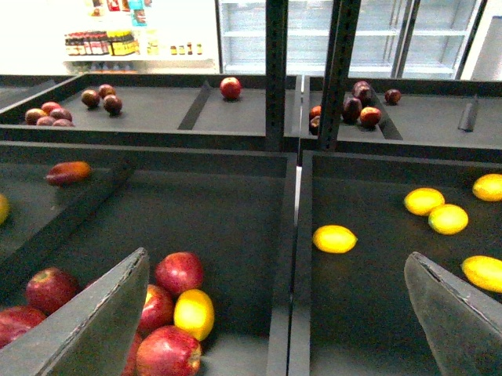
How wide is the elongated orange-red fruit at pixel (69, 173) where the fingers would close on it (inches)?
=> 2.4 inches
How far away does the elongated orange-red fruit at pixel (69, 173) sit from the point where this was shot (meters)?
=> 0.863 meters
